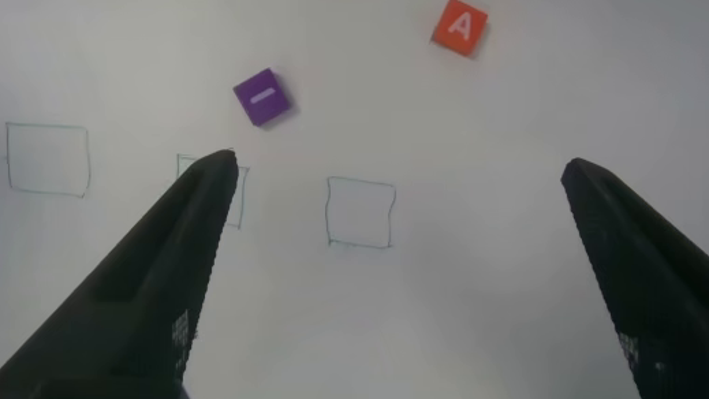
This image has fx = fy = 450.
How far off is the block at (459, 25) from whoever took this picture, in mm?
304 millimeters
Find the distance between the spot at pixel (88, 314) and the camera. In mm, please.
78 millimeters
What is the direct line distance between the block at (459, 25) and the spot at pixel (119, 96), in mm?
247 millimeters
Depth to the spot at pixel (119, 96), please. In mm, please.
320 millimeters
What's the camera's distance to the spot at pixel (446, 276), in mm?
333 millimeters
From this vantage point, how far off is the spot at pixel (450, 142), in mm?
326 millimeters
